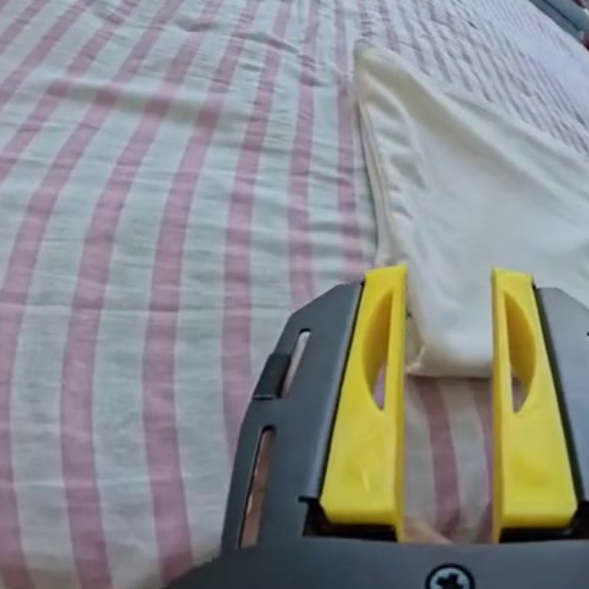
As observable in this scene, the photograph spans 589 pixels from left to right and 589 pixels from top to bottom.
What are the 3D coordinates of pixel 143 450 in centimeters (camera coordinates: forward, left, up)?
(20.6, 8.4, -8.0)

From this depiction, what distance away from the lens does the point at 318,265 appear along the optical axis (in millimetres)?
295

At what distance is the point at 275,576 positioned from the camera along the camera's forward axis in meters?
0.054

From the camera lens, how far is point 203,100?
0.350m

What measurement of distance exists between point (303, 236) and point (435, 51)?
0.520 meters

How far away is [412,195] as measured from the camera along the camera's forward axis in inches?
14.44

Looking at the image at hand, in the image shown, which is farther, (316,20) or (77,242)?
(316,20)

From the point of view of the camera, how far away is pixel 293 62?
1.410 feet

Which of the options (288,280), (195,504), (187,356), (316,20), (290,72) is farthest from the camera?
(316,20)

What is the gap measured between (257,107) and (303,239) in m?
0.156

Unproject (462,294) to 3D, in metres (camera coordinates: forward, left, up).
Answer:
(0.319, -0.140, -0.001)

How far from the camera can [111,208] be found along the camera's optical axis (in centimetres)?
26.2

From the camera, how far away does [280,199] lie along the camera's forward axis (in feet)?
1.046

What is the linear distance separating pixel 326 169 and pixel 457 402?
0.750ft

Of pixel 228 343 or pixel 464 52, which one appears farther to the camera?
pixel 464 52

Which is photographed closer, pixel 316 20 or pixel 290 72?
pixel 290 72

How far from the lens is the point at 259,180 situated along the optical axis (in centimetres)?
32.5

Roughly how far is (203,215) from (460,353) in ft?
0.672

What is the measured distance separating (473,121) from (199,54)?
1.187 ft

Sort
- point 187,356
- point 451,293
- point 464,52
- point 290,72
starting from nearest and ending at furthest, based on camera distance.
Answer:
point 187,356, point 451,293, point 290,72, point 464,52

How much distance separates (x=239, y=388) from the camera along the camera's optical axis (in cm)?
23.8

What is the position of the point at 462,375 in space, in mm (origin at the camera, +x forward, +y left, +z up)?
(268, -117, -59)

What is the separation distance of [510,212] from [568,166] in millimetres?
272
